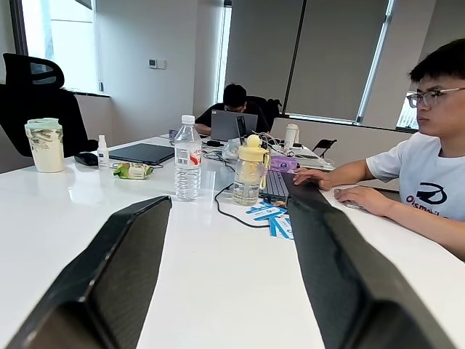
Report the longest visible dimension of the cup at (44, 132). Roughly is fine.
160 millimetres
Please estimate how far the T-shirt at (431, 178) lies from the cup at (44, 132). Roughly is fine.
1154 millimetres
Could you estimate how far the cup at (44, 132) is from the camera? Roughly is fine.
633 millimetres
